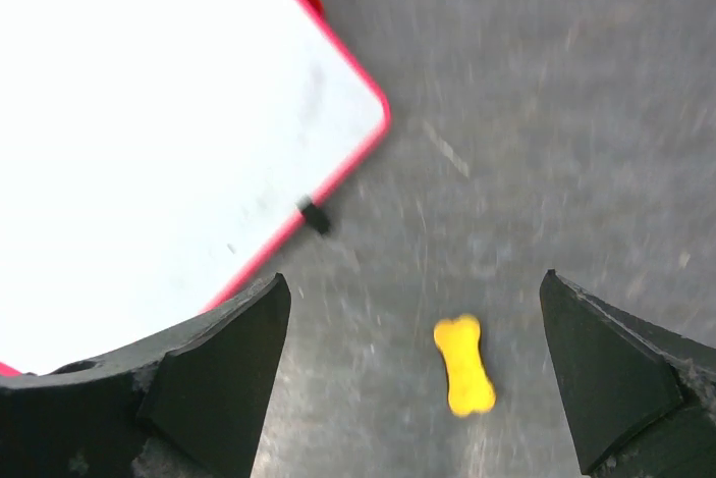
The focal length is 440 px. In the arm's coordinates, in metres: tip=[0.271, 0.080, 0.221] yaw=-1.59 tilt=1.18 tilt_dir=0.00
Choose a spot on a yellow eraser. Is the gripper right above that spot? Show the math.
Yellow eraser: pixel (455, 332)
Where the gripper would land: (433, 333)
Error right in the picture ~ 0.018 m
Error up in the picture ~ -0.001 m
Picture right, in the arm's axes = (cos(yaw), sin(yaw)) = (cos(-1.59), sin(-1.59)) = (-0.019, -1.000)
Picture up, in the arm's axes = (-sin(yaw), cos(yaw)) = (1.000, -0.019)
Move = error right * picture right + error up * picture up = 0.018 * (-0.019, -1.000) + (-0.001) * (1.000, -0.019) = (-0.001, -0.018) m
New position = tip + move = (0.271, 0.080) + (-0.001, -0.018) = (0.270, 0.062) m
Distance to move = sqrt((-0.001)**2 + (-0.018)**2) = 0.018 m
Lined up (within 0.02 m)? 0.018 < 0.02, so yes
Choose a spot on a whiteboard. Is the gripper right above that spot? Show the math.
Whiteboard: pixel (188, 110)
Where the gripper would land: (433, 333)
Error right in the picture ~ -0.158 m
Error up in the picture ~ 0.136 m
Picture right, in the arm's axes = (cos(yaw), sin(yaw)) = (cos(-1.59), sin(-1.59)) = (-0.019, -1.000)
Picture up, in the arm's axes = (-sin(yaw), cos(yaw)) = (1.000, -0.019)
Move = error right * picture right + error up * picture up = -0.158 * (-0.019, -1.000) + 0.136 * (1.000, -0.019) = (0.139, 0.155) m
New position = tip + move = (0.271, 0.080) + (0.139, 0.155) = (0.410, 0.235) m
Distance to move = sqrt(0.139**2 + 0.155**2) = 0.208 m
Lined up (within 0.02 m)? 0.208 >= 0.02, so no
